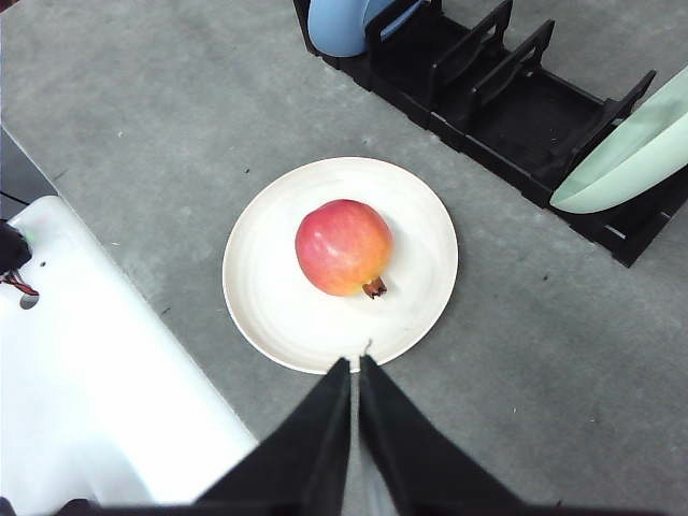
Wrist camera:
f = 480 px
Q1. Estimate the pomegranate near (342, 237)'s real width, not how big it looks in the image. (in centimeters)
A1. Approximately 7.6 centimeters

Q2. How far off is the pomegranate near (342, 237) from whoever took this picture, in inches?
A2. Approximately 14.7 inches

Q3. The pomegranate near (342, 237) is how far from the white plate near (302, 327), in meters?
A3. Approximately 0.090 meters

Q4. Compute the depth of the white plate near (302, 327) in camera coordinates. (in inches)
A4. Approximately 16.1 inches

